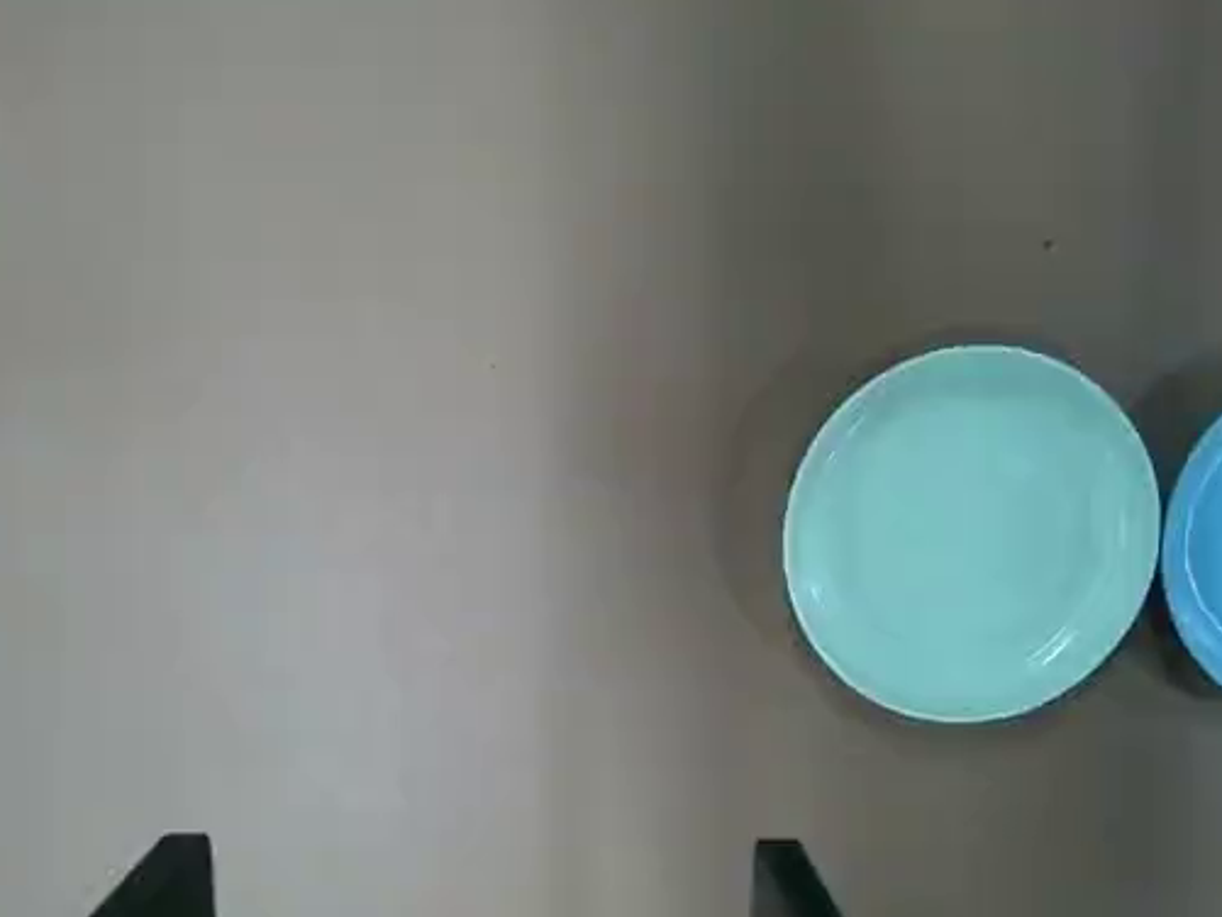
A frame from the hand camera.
depth of the green IKEA plate
(A) 921 mm
(B) 510 mm
(B)
width check, the green IKEA plate vs 300 mm: is it wider
(A) No
(B) Yes
(A)
